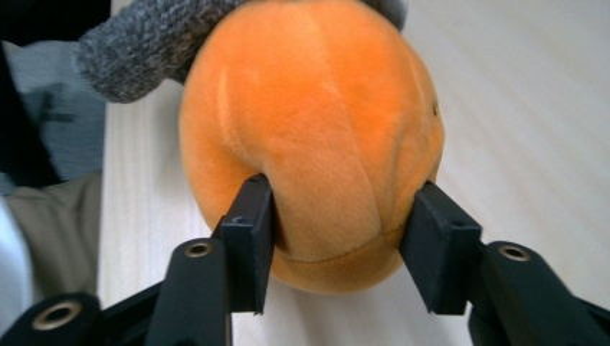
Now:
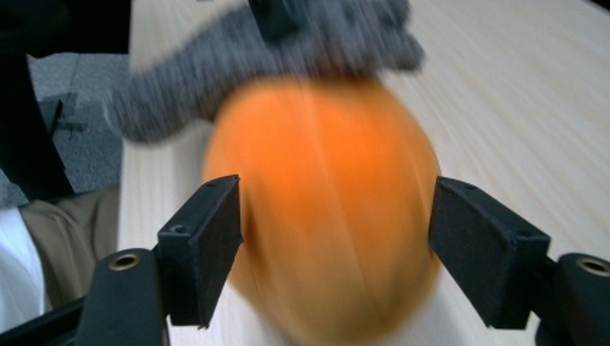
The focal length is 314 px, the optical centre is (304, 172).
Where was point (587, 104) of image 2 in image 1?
[591, 71]
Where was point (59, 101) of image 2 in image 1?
[46, 92]
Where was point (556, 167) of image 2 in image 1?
[559, 135]
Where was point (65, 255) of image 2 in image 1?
[50, 241]
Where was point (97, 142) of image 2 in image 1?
[87, 132]
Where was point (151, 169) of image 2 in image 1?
[136, 146]
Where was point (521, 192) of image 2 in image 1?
[524, 160]
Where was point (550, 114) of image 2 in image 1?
[552, 82]
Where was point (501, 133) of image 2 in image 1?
[502, 102]
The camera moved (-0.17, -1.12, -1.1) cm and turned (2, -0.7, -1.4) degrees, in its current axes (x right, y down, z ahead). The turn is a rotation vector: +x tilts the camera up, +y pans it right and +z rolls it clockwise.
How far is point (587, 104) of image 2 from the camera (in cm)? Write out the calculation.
Match in image 1: (591, 71)
Lens distortion: small
Without the rotation = (591, 71) rotated by (-2, 0.7, 1.4) degrees = (597, 89)
Disparity in y = 89 - 104 = -15 px
Pixels from centre = 89 - 172 = -83 px
Depth = (focal length × move down - pixels from centre × move ahead) / disparity = (314 × (-1.12) - (-83) × (-1.1)) / (-15) = (-351.68 - 91.3) / (-15) = -442.98 / (-15) = 29.5 cm
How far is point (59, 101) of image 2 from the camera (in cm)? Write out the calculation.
Match in image 1: (46, 92)
Lens distortion: small
Without the rotation = (46, 92) rotated by (-2, 0.7, 1.4) degrees = (56, 98)
Disparity in x = 56 - 59 = -3 px, too small to triangulate
Depth by eye ≈ 123.5 cm
